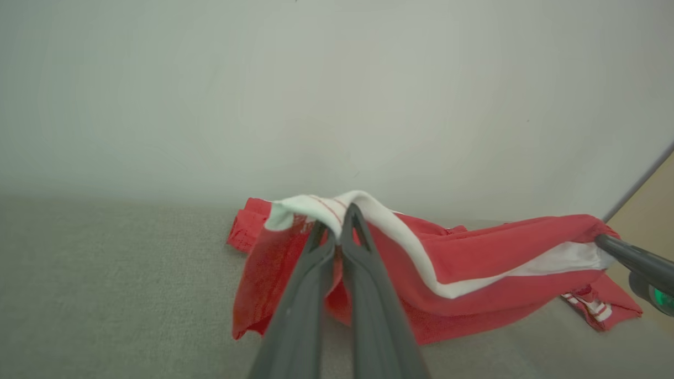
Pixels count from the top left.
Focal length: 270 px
Next, the distance between the spot at pixel column 261, row 165 and the spot at pixel column 158, row 110. Answer in m.
Answer:
0.167 m.
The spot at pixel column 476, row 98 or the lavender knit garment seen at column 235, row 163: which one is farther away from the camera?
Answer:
Not found.
I'd like the distance from the camera to the garment seen at column 478, row 270. Answer in m.
Answer:
0.193 m.
How much distance separates the camera from the spot at pixel column 88, row 232 in m?
Answer:
0.232 m.
